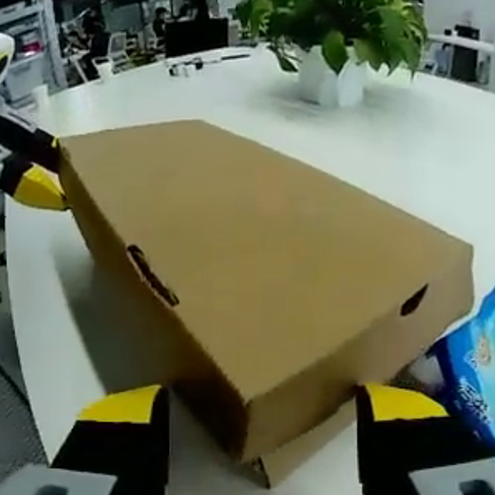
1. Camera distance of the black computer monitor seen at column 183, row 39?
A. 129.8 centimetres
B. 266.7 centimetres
B
